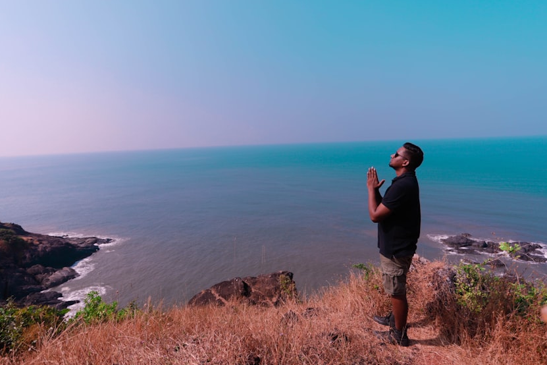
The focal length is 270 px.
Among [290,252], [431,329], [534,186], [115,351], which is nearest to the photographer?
[115,351]

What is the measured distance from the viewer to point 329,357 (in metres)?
2.95

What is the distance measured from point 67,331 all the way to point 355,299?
444cm

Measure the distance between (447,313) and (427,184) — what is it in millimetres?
64246

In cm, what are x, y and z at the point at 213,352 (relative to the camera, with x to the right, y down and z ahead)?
(-63, 177, 282)

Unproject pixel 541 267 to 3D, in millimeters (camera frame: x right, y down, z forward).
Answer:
(20799, 6667, 22221)

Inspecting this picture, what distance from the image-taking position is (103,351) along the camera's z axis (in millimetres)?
2840

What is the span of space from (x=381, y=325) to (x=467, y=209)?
4491 centimetres

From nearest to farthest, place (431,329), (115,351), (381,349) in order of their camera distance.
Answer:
(115,351) < (381,349) < (431,329)

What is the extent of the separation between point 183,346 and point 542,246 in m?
33.8

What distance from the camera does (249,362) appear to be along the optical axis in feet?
8.99

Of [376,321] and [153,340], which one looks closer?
[153,340]

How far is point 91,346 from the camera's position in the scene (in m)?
2.85

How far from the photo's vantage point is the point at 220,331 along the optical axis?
3243 millimetres

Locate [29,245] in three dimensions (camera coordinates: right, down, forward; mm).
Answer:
(-24867, 6441, 26403)

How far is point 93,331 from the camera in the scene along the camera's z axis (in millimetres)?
3313

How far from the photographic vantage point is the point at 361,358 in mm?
3133

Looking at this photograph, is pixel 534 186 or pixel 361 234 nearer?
pixel 361 234

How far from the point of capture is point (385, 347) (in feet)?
11.7

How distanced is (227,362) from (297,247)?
89.7 feet

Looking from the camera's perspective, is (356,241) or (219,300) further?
(356,241)

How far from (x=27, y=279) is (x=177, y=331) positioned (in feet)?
93.3

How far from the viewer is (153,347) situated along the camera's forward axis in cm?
302
